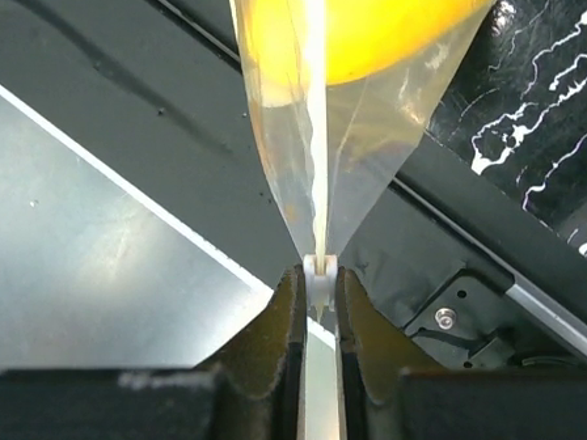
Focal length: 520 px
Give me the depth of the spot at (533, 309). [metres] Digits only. 0.327
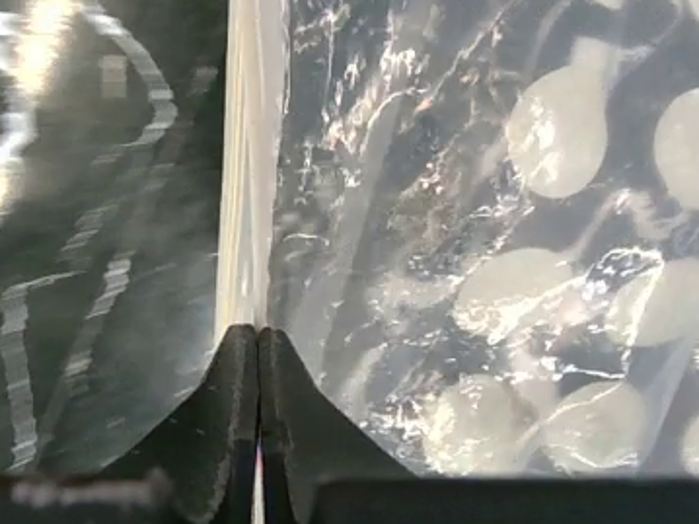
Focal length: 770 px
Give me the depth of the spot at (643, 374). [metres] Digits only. 0.223
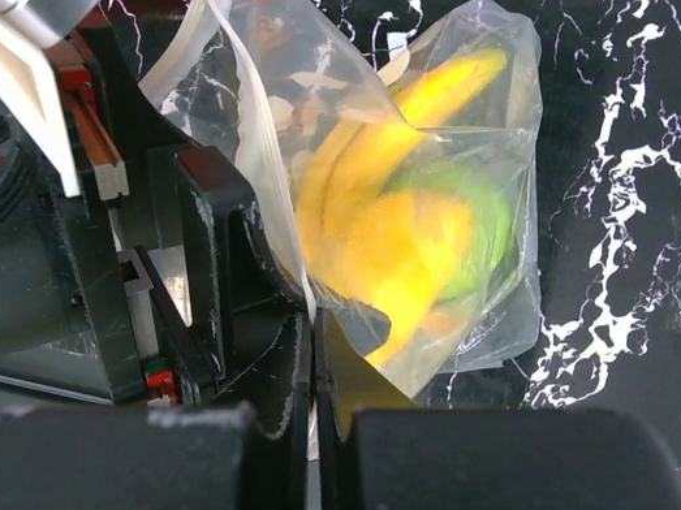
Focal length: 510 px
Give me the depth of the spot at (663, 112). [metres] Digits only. 0.333
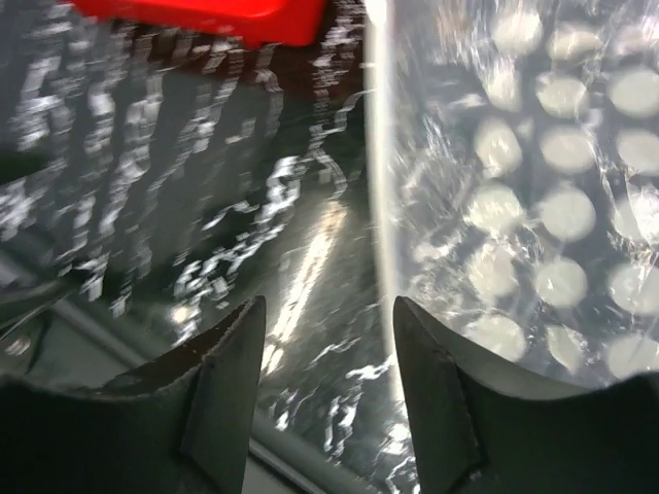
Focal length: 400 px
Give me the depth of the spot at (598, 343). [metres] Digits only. 0.255
